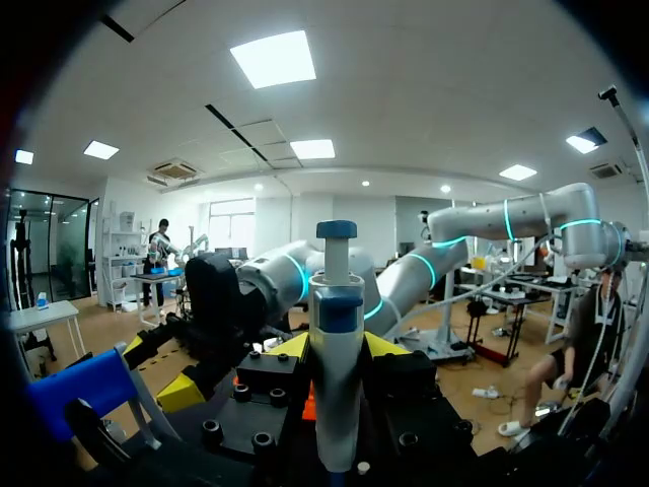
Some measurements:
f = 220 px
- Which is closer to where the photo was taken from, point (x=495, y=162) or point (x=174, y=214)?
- In the depth comparison of point (x=495, y=162) and point (x=174, y=214), the closer one is point (x=495, y=162).
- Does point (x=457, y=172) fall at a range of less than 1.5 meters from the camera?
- No.
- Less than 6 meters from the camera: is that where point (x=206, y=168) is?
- Yes.
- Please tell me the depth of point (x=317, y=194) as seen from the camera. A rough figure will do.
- From the lens, point (x=317, y=194) is about 5.2 meters away.
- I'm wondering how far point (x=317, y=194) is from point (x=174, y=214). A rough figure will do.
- Point (x=317, y=194) lies at a distance from point (x=174, y=214) of about 3.8 meters.
